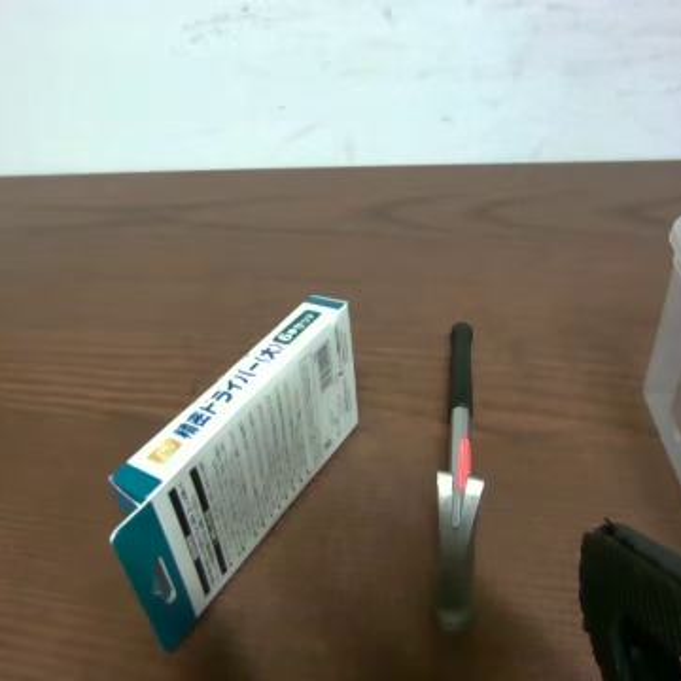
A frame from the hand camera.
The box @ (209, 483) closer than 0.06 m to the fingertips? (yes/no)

No.

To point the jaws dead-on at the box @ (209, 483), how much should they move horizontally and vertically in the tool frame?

Left 0.024 m, down 0.077 m.

